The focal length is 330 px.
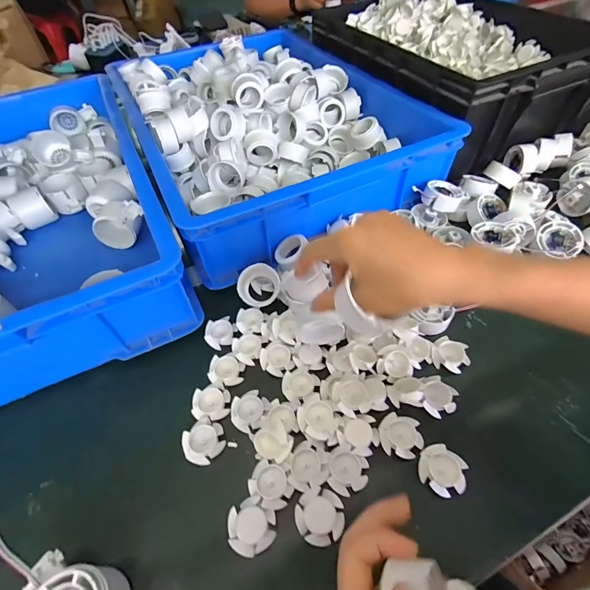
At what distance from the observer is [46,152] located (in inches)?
22.87

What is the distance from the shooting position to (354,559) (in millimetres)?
194

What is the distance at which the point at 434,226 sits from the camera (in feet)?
1.623

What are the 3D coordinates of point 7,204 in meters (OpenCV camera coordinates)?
(-0.442, -0.139, 0.513)

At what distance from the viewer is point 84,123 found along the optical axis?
0.655 m

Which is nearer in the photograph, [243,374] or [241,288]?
[243,374]

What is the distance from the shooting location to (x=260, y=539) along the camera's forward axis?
0.280 meters

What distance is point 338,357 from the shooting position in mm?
382

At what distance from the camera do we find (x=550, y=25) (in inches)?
22.71

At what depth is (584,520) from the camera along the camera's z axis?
0.741 m

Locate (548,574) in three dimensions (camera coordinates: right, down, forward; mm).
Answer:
(496, 547, 654)

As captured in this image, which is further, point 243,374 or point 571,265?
point 243,374

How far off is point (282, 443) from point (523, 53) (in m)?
0.780

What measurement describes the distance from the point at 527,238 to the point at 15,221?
75.2 centimetres

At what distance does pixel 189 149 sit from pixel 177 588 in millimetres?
561

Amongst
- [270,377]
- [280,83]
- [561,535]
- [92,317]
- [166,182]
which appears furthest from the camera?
[561,535]

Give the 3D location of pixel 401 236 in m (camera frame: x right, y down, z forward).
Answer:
(0.075, -0.041, 0.235)

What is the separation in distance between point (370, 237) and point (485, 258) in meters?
0.074

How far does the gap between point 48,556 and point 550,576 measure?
2.876 ft

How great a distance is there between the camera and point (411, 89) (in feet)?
1.719

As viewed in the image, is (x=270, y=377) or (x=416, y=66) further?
(x=416, y=66)

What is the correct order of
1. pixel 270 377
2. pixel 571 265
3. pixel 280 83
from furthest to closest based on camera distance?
pixel 280 83, pixel 270 377, pixel 571 265

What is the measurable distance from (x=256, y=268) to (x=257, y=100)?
13.58 inches
